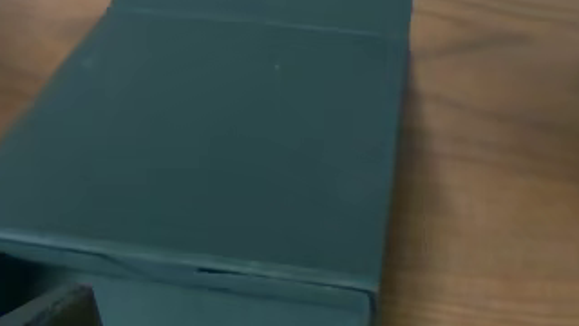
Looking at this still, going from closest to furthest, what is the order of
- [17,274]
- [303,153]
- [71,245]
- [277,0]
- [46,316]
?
[46,316], [71,245], [303,153], [17,274], [277,0]

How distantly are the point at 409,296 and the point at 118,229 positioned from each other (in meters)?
0.154

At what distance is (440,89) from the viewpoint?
1.169ft

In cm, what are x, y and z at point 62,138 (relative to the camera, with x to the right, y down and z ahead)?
(-11.4, -1.3, 31.9)

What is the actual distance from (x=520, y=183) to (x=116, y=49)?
0.845 ft

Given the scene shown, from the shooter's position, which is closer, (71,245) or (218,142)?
(71,245)

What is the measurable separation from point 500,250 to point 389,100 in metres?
0.105

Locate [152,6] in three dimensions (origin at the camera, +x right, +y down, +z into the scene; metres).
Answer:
(-0.090, -0.106, 0.404)

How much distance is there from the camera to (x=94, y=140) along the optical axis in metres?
0.317

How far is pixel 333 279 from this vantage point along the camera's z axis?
0.841 ft

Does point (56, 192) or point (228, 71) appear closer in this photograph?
point (56, 192)

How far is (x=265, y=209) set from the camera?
0.282m

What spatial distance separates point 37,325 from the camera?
8.7 cm

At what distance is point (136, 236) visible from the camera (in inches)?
10.85

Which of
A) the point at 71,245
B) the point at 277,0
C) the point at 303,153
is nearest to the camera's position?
the point at 71,245

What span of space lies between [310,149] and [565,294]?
0.527ft

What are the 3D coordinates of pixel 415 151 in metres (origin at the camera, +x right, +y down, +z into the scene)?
(0.076, -0.007, 0.347)

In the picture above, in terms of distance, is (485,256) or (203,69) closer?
(485,256)

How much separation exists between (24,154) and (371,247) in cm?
17.8

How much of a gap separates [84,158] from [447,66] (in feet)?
0.707

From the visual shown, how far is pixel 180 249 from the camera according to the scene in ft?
0.885

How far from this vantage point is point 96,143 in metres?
0.316

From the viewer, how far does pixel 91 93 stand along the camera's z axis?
34.4 cm
